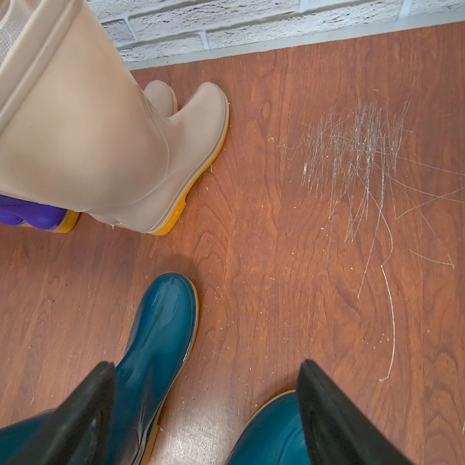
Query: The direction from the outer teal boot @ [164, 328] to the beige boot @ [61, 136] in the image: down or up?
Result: up
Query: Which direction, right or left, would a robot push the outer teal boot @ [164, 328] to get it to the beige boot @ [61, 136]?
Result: left
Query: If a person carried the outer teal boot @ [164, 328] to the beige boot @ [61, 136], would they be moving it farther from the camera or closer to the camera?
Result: closer
